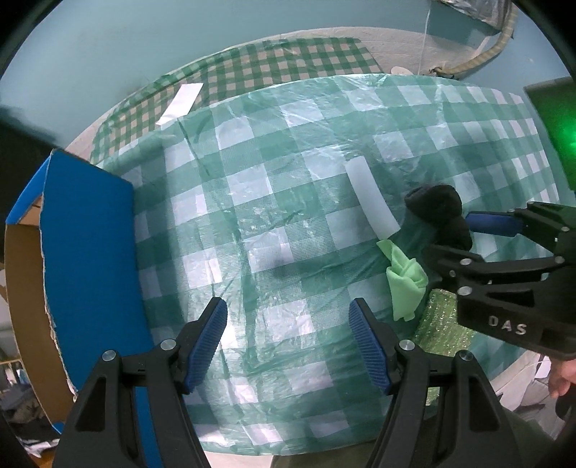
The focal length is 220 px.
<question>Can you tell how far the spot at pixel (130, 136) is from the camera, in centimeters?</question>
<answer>60.6 centimeters.</answer>
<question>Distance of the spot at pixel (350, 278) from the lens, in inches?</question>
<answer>Its depth is about 6.7 inches.</answer>
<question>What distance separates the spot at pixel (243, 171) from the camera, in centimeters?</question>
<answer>18.5 centimeters.</answer>
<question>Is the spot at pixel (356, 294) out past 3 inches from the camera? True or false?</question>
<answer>true</answer>
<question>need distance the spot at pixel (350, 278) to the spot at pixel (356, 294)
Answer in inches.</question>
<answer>Best guess: 0.6 inches.</answer>
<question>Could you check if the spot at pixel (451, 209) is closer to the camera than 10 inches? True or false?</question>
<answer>true</answer>
